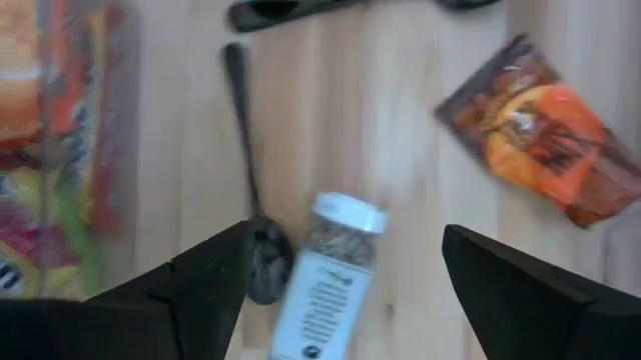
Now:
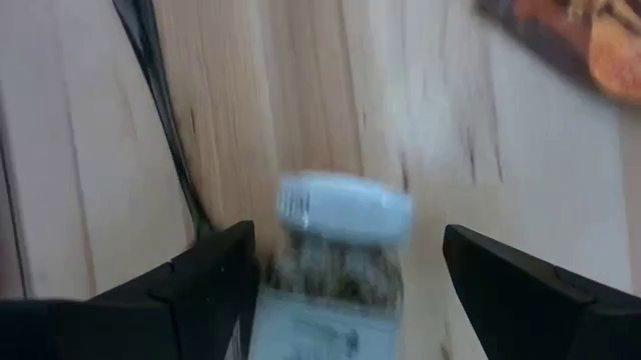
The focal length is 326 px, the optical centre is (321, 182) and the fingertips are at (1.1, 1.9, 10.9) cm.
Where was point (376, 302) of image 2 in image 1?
[361, 263]
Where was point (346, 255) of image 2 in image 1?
[349, 237]
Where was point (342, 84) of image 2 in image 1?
[355, 141]
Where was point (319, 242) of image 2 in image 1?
[337, 229]
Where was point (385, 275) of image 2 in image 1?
[367, 249]
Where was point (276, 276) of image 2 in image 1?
[311, 243]
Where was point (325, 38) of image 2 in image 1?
[349, 114]
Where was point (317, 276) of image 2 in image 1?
[333, 247]
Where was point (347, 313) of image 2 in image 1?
[346, 268]
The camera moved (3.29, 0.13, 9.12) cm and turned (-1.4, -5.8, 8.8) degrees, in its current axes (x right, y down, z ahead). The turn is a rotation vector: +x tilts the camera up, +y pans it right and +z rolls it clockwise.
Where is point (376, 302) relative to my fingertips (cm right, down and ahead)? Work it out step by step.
Same point in image 1: (361, 263)
Lens distortion: small
Corrected for the turn = (361, 263) rotated by (1.4, 5.8, -8.8) degrees = (406, 246)
Parallax in y = 246 - 302 = -56 px
Pixels from centre = 246 - 182 = 64 px
Depth = (focal length * move down - pixels from centre * move ahead) / parallax = (326 * 0.13 - 64 * 9.12) / (-56) = (42.38 - 583.68) / (-56) = -541.3 / (-56) = 9.7 cm
Right of the camera = (x - centre x) * depth / focal length = (376 - 321) * 9.7 / 326 = 1.6 cm
Down from the camera = (y - centre y) * depth / focal length = (302 - 182) * 9.7 / 326 = 3.6 cm
From the fingertips = (right, down, depth) - fingertips = (1.6, 3.6, 9.7) - (1.1, 1.9, 10.9) = (0.5, 1.7, -1.2) cm
Between the fingers? maybe
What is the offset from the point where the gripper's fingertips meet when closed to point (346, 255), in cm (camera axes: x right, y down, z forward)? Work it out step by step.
Same point in image 1: (349, 237)
Lens distortion: small
Corrected for the turn = (349, 237) rotated by (1.4, 5.8, -8.8) degrees = (390, 222)
Parallax in x = 390 - 346 = 44 px
Pixels from centre = 390 - 321 = 69 px
Depth = (focal length * move right - pixels from centre * move ahead) / parallax = (326 * 3.29 - 69 * 9.12) / 44 = (1072.54 - 629.28) / 44 = 443.26 / 44 = 10.1 cm
Right of the camera = (x - centre x) * depth / focal length = (346 - 321) * 10.1 / 326 = 0.8 cm
Down from the camera = (y - centre y) * depth / focal length = (255 - 182) * 10.1 / 326 = 2.3 cm
From the fingertips = (right, down, depth) - fingertips = (0.8, 2.3, 10.1) - (1.1, 1.9, 10.9) = (-0.3, 0.4, -0.8) cm
Between the fingers? yes
